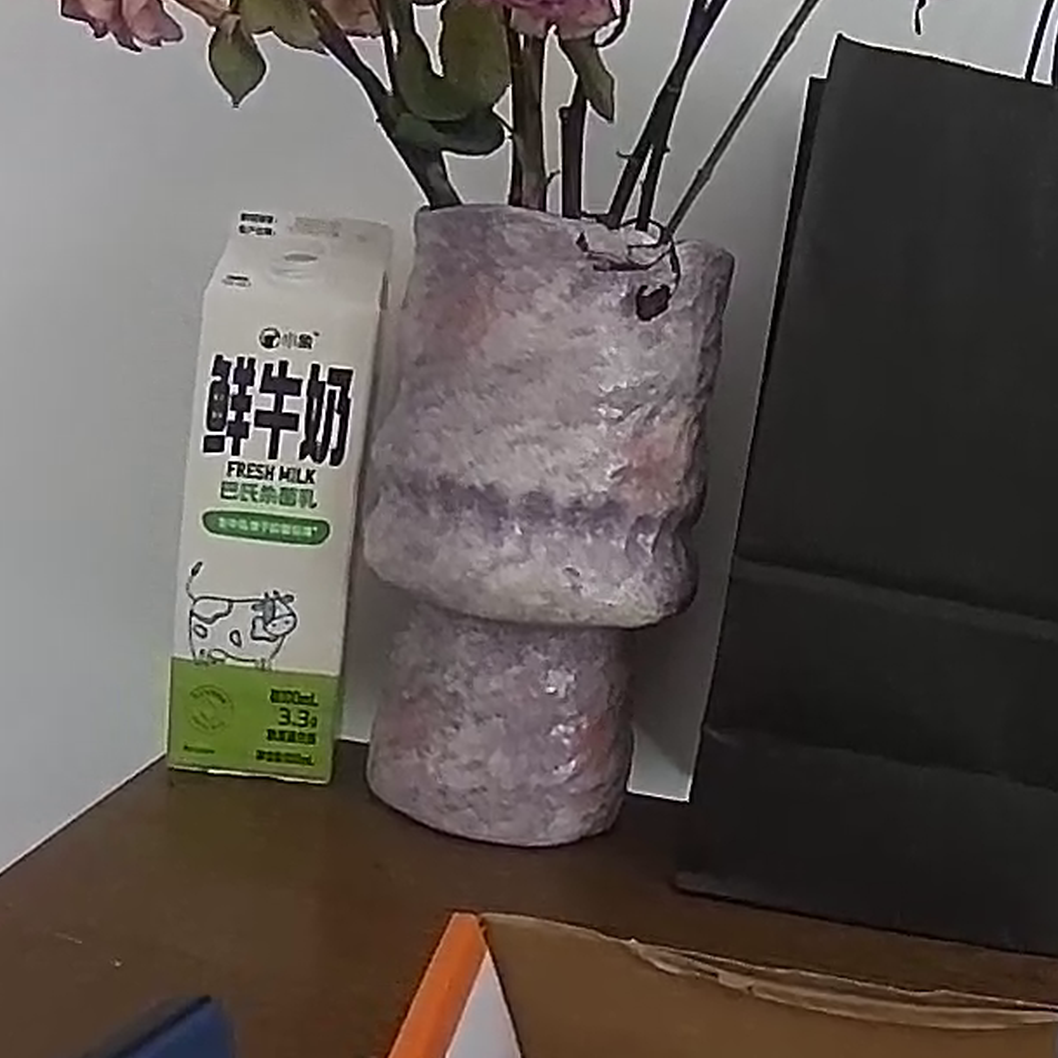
What size is the milk carton @ (296, 291) along its longest edge?
23.1 centimeters.

How much distance separates the camera from the milk carton @ (296, 291)?
48.1 centimeters.

